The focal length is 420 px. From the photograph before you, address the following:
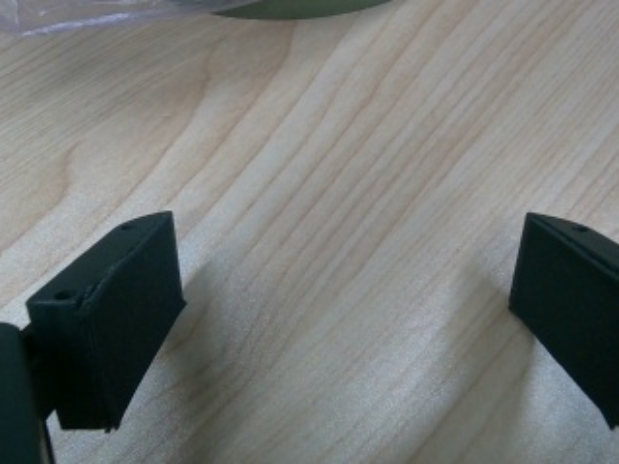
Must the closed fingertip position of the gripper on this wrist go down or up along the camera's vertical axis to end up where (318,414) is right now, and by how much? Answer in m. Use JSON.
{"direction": "down", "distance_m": 0.032}

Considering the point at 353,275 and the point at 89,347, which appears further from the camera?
the point at 353,275

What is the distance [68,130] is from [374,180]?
92 mm

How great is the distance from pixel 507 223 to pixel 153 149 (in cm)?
10.1

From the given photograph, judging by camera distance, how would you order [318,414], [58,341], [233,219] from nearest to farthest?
[58,341] < [318,414] < [233,219]

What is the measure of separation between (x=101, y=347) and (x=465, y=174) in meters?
0.098

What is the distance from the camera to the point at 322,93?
0.130 m

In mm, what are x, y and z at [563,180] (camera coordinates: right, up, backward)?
(71, 14, -116)

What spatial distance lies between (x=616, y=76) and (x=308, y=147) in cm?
10.3

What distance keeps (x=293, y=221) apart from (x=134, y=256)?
0.155 ft

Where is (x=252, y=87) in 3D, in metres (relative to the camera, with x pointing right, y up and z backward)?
(-0.018, 0.045, -0.131)

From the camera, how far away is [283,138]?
12.3 centimetres

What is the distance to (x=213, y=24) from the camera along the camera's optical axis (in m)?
0.144

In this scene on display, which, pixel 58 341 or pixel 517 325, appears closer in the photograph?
pixel 58 341

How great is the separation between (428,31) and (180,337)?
0.409ft

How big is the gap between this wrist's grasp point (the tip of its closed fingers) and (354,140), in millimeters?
36

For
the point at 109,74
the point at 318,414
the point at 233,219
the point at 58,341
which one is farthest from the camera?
the point at 109,74

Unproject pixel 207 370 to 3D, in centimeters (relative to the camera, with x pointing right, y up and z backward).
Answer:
(-2.3, -3.2, -9.6)

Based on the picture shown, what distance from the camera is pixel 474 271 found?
105 mm

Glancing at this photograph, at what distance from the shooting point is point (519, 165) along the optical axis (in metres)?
0.118

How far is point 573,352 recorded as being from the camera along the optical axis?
7.4 cm

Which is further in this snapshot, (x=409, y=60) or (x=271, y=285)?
(x=409, y=60)

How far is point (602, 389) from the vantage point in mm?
68

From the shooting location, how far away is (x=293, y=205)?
0.372 ft

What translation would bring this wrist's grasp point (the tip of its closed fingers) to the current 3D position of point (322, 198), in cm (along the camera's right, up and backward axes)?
(-0.7, 1.7, -0.1)

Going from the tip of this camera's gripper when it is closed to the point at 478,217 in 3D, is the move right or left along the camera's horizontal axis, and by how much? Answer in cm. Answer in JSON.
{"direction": "right", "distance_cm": 3.4}

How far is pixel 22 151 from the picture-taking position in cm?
12.2
